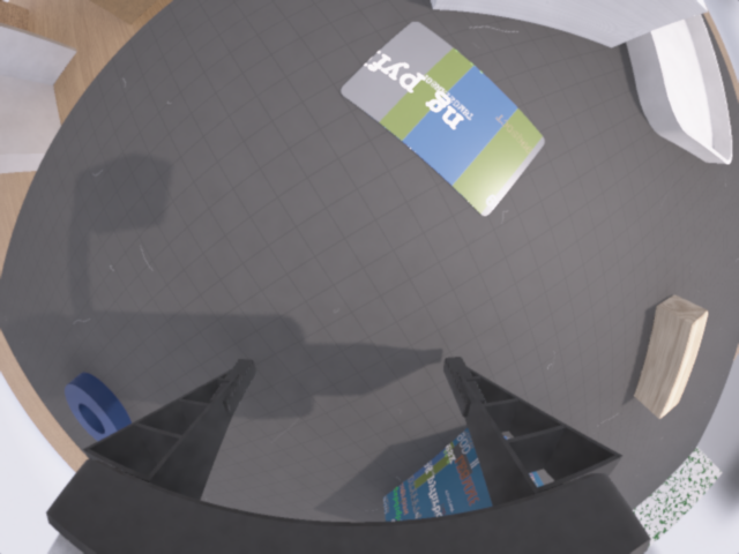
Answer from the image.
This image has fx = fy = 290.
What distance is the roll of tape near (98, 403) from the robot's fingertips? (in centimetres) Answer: 19.4 centimetres
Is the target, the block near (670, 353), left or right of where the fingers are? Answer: Right
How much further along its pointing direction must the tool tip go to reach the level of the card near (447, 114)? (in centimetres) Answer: 0.7 centimetres
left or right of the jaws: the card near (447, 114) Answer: Right
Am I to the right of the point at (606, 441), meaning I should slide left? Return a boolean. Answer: False
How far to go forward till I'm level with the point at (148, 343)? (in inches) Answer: 0.2 inches
